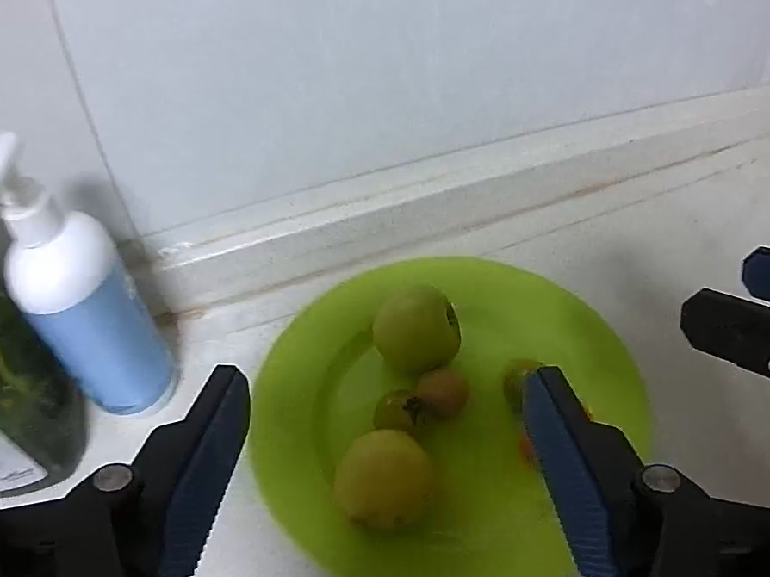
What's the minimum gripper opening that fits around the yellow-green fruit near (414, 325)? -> 4.8 cm
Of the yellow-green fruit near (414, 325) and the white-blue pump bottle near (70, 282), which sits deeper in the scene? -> The yellow-green fruit
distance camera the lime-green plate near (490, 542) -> 22.3 cm
